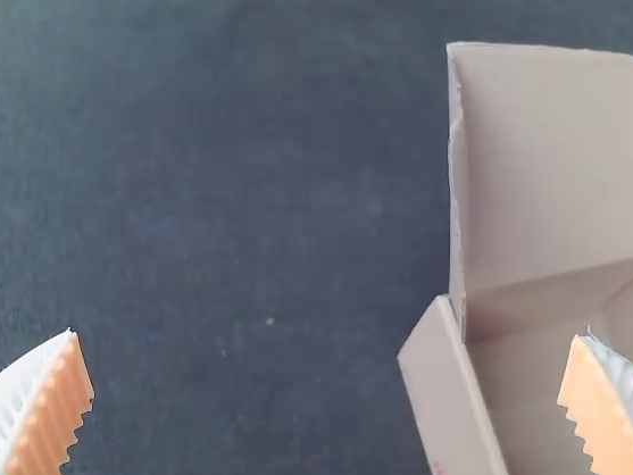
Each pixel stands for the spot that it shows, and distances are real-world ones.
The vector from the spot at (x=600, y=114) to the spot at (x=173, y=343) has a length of 287 mm.
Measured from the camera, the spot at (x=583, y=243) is 333 mm away.
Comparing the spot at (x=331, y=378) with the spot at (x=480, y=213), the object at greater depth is the spot at (x=331, y=378).
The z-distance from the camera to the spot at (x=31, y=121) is 445 mm.
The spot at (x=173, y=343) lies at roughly 372 mm from the camera.
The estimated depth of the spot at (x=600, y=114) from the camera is 314 mm.
